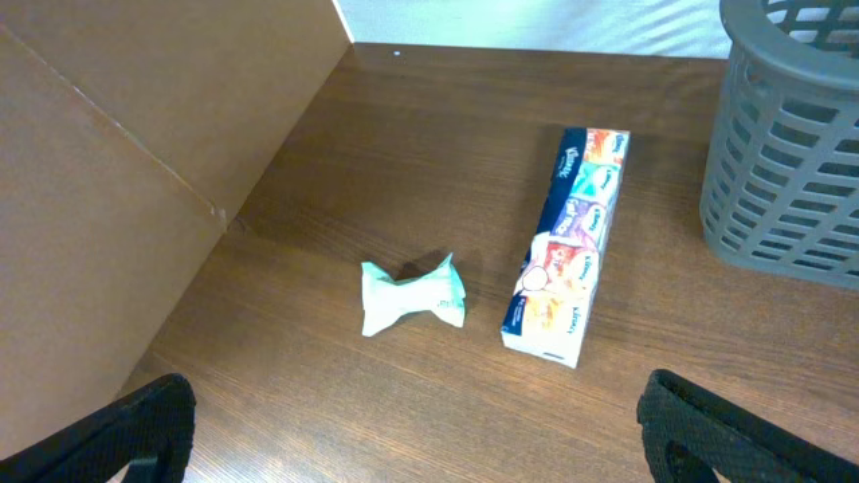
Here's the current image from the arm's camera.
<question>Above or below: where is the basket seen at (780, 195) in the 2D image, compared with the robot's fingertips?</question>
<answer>Above</answer>
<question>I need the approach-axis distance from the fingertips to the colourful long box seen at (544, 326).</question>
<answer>25.9 cm</answer>
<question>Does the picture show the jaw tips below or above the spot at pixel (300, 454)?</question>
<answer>Above</answer>
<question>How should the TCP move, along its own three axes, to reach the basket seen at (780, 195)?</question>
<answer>Right: 25.0 cm, down: 3.2 cm and forward: 22.1 cm</answer>
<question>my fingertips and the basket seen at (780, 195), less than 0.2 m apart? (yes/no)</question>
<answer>No</answer>
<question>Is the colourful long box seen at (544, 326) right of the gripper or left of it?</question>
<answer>Right</answer>
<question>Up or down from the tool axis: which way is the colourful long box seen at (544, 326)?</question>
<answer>Down</answer>
